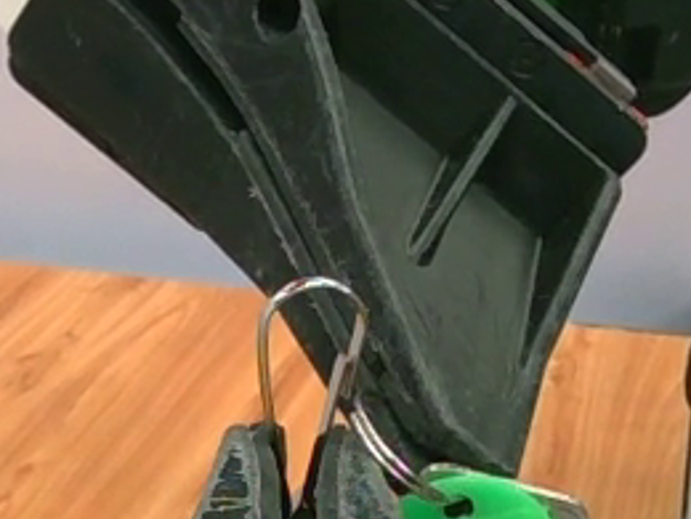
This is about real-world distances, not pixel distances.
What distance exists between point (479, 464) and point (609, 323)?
2.502ft

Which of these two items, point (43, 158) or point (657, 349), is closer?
point (657, 349)

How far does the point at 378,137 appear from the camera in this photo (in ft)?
0.617

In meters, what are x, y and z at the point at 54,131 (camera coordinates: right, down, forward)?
(-0.245, -0.106, 0.964)

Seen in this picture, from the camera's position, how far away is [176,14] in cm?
19.5

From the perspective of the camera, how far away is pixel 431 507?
13.5 cm

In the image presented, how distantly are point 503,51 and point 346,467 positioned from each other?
0.099 m

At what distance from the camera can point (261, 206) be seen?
174mm

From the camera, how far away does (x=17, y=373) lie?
0.771 m

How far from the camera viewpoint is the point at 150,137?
0.637 ft

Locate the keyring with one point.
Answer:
(312, 286)

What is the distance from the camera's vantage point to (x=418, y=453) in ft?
0.465

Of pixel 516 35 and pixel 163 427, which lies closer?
pixel 516 35

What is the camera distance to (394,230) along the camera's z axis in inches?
6.53

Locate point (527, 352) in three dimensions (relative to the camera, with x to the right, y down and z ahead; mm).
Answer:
(26, 13, 165)

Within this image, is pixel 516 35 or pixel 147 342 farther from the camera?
pixel 147 342

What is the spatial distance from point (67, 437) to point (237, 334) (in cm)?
16.2

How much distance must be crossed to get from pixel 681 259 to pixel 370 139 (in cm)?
70.2
